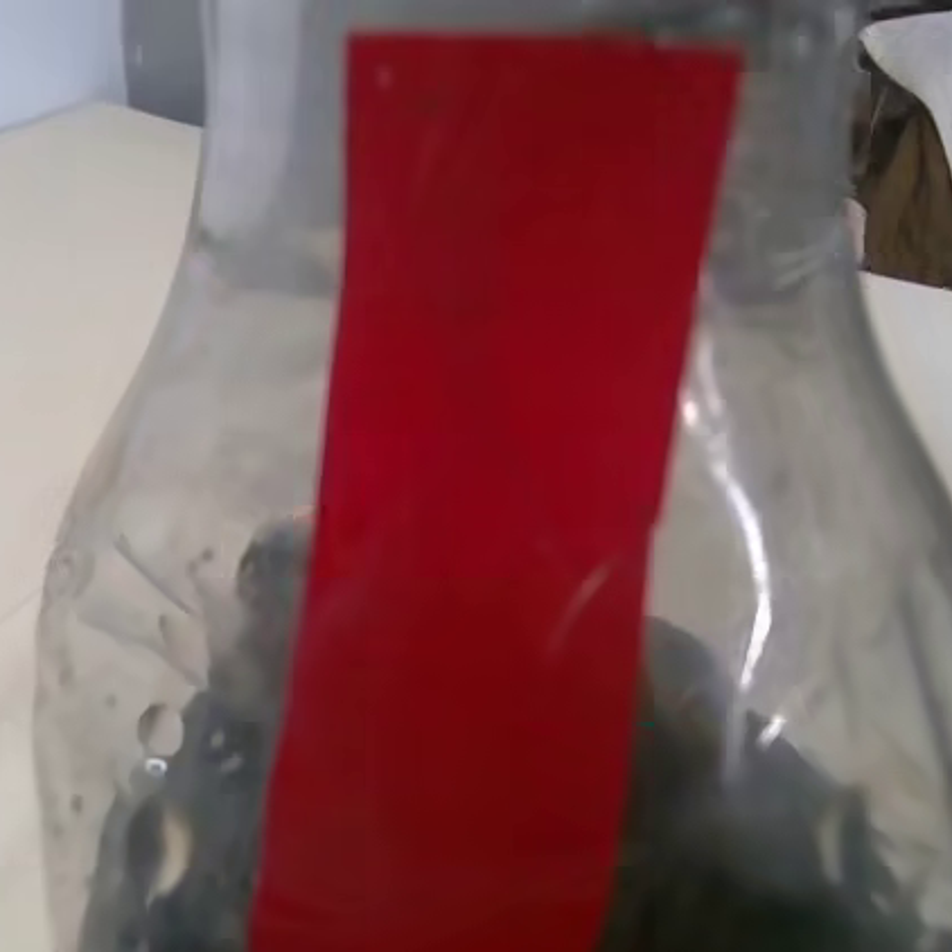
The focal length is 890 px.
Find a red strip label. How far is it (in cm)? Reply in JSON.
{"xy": [501, 567], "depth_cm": 6.8}
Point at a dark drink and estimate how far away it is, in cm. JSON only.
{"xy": [752, 905], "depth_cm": 6.2}
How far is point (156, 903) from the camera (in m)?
0.069
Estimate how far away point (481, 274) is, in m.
0.069
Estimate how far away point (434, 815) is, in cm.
6.5
